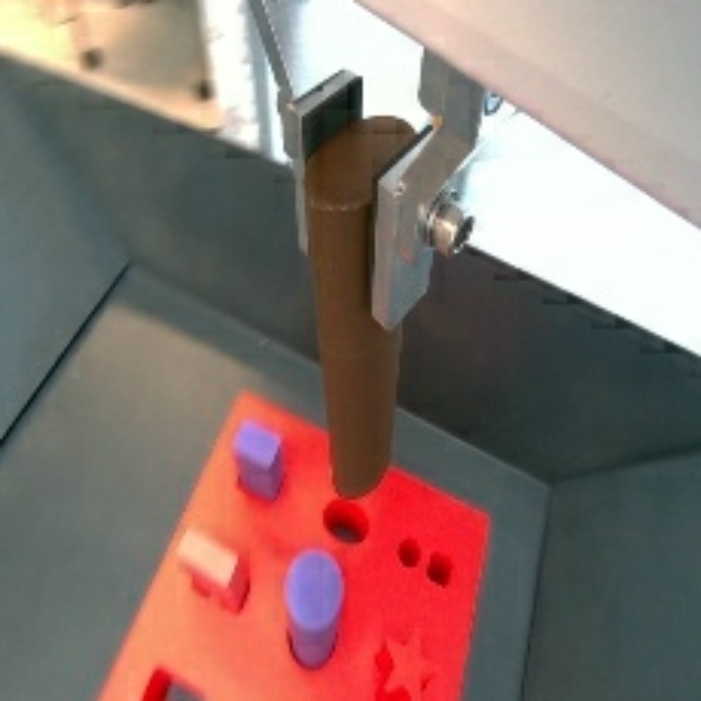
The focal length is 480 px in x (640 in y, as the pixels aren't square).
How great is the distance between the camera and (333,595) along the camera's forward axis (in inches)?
10.32

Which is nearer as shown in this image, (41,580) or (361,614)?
(361,614)

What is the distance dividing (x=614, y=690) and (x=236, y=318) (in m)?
0.414

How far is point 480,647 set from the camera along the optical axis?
0.396 m

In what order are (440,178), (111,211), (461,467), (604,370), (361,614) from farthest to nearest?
1. (111,211)
2. (461,467)
3. (604,370)
4. (361,614)
5. (440,178)

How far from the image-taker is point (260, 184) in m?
0.429

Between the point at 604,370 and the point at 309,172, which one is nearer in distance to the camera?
the point at 309,172

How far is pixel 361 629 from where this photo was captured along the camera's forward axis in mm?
350

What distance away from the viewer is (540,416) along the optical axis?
0.429m

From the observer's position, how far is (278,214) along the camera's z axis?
43.6 centimetres

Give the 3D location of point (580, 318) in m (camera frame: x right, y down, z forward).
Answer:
(0.179, -0.019, 0.374)

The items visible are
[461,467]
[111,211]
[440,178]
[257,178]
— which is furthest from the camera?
[111,211]

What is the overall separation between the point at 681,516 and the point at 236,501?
0.344m

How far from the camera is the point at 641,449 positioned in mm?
403

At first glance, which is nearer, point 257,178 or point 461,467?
point 257,178

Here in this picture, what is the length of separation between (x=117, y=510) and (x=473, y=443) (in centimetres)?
33.9

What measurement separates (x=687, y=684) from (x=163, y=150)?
0.521 m

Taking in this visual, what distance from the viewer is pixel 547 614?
1.314 ft

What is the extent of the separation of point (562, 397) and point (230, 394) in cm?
31.2

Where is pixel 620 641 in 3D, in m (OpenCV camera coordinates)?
(0.198, 0.160, 0.350)

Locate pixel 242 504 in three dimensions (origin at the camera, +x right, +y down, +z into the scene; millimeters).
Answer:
(-88, 94, 383)

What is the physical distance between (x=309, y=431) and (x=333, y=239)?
0.297 metres

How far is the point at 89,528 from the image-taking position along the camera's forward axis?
1.356 ft
